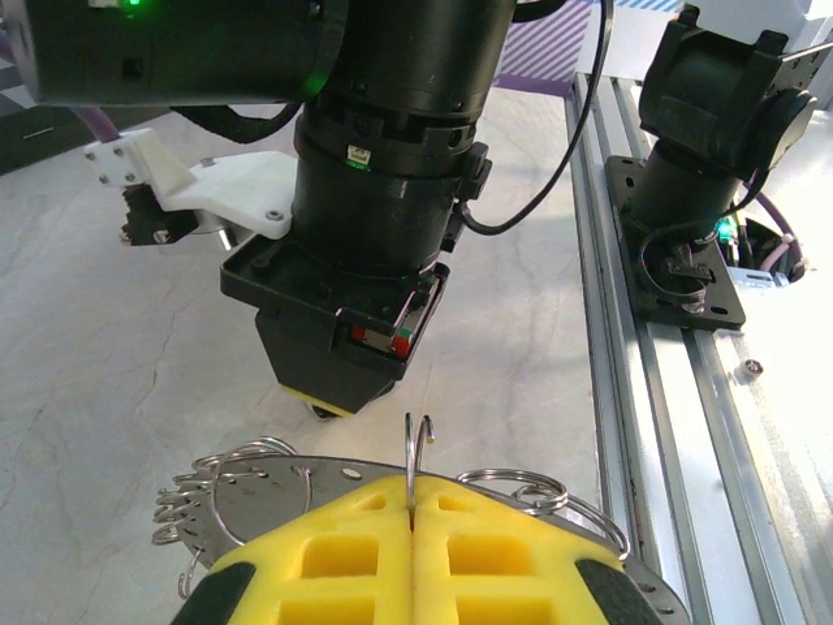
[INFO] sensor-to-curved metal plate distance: 10.1 centimetres
